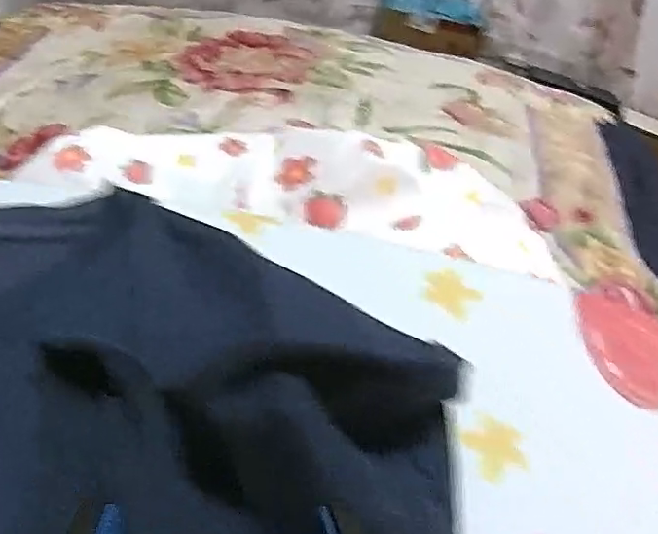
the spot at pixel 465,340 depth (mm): 215
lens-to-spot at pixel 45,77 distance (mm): 951
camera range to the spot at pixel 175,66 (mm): 1022
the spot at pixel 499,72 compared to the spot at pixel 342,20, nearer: spot at pixel 499,72
